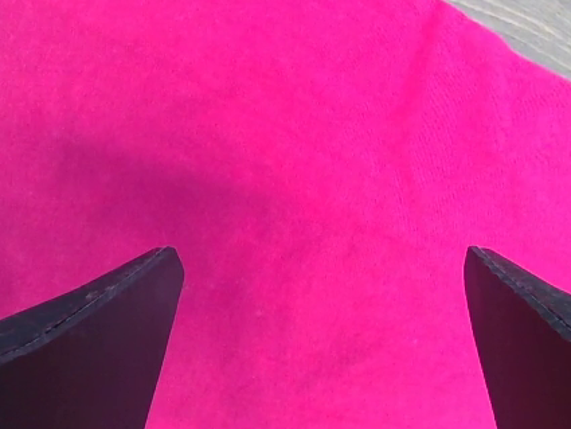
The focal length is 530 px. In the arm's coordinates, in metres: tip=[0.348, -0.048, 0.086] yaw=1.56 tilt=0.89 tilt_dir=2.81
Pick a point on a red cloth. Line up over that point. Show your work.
Red cloth: pixel (152, 62)
Going straight down, the gripper lands at: (266, 231)
Error right in the picture ≈ -0.043 m
Error up in the picture ≈ 0.066 m
Picture right, in the arm's axes = (cos(yaw), sin(yaw)) = (cos(1.56), sin(1.56)) = (0.011, 1.000)
Picture up, in the arm's axes = (-sin(yaw), cos(yaw)) = (-1.000, 0.011)
Move = error right × picture right + error up × picture up = -0.043 × (0.011, 1.000) + 0.066 × (-1.000, 0.011) = (-0.066, -0.042) m
New position = tip + move = (0.348, -0.048) + (-0.066, -0.042) = (0.282, -0.090) m
Distance to move = √((-0.066)² + (-0.042)²) = 0.078 m
Lined up before moving (within 0.02 m)? 0.078 ≥ 0.02, so no
